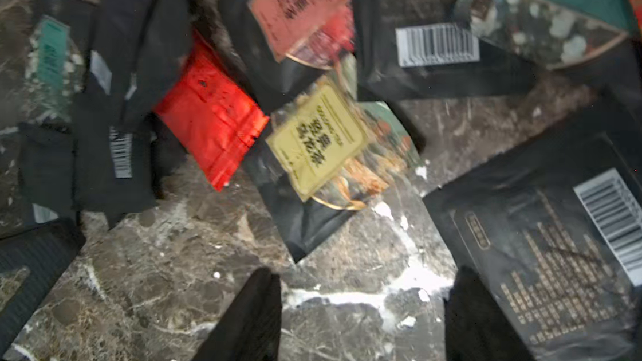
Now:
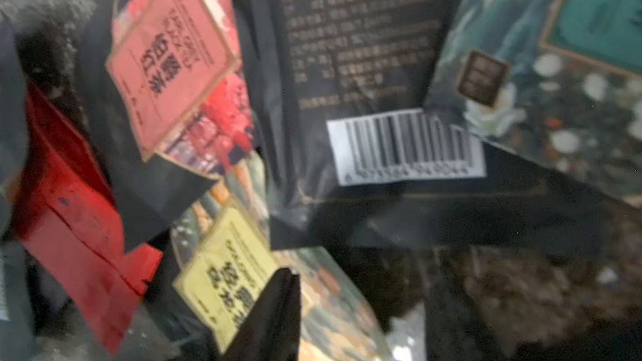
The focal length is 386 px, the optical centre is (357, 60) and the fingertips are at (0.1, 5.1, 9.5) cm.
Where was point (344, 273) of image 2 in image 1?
[392, 122]
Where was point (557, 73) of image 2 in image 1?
[517, 3]
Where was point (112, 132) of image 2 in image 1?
[246, 43]
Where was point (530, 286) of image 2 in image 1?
[497, 122]
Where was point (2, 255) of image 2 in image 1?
[133, 131]
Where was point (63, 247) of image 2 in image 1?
[195, 115]
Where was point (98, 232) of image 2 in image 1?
[225, 103]
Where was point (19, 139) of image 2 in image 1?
[185, 41]
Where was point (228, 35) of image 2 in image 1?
out of view
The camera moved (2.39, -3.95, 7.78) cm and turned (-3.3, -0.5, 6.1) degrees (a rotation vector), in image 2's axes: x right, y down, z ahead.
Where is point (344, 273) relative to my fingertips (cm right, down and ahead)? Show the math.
Match in image 1: (392, 122)
Lens distortion: small
Corrected for the turn = (392, 122) rotated by (3.3, 0.5, -6.1) degrees = (400, 95)
Parallax in y = 95 - 273 = -178 px
Pixels from centre = 95 - 60 = 35 px
Depth = (focal length × move down - pixels from centre × move ahead) / parallax = (386 × (-3.95) - 35 × 7.78) / (-178) = (-1524.7 - 272.3) / (-178) = -1797 / (-178) = 10.1 cm
Right of the camera ≈ -0.3 cm
Down from the camera ≈ 5.2 cm
Offset = (right, down, depth) - fingertips = (-0.3, 5.2, 10.1) - (0.1, 5.1, 9.5) = (-0.4, 0.1, 0.6) cm
Would the fingertips close on that exact spot? yes
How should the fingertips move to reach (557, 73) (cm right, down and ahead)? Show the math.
Match in image 1: (517, 3)
Lens distortion: small, but non-square pixels can throw off triangulation
Depth ≈ 7.6 cm
Right of the camera = (x - centre x) × depth / focal length = (557 - 357) × 7.6 / 386 = 3.9 cm
Down from the camera = (y - centre y) × depth / focal length = (73 - 60) × 7.6 / 386 = 0.3 cm
Offset = (right, down, depth) - fingertips = (3.9, 0.3, 7.6) - (0.1, 5.1, 9.5) = (3.8, -4.8, -1.9) cm
Would the fingertips close on that exact spot? no
